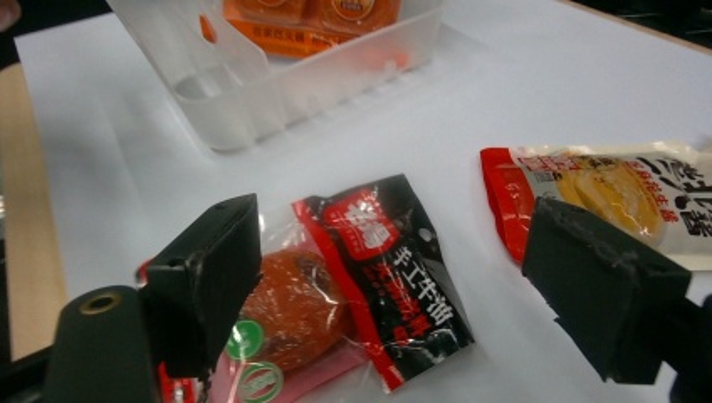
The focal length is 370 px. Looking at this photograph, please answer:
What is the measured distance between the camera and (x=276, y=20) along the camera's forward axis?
31.2 cm

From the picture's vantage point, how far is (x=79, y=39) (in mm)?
399

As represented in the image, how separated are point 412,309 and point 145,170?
212 millimetres

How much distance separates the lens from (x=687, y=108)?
10.62 inches

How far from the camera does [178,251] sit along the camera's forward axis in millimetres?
68

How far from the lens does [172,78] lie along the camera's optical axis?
0.317m

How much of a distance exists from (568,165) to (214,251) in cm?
21.7

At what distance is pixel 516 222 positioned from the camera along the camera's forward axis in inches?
7.73

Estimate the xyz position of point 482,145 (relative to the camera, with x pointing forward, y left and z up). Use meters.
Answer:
(0.258, -0.090, 0.039)

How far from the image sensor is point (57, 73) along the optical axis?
1.165ft

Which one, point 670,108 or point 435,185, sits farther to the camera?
point 670,108

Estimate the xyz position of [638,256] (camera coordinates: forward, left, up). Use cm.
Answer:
(6.7, -5.2, -1.0)

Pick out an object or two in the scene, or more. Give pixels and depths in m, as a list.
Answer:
- packet [361,286]: 0.177 m

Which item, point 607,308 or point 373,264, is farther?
point 373,264

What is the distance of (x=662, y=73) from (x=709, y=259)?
193mm

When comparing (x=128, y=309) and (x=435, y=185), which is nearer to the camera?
(x=128, y=309)

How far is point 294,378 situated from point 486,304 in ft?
0.326

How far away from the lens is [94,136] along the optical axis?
0.290 metres
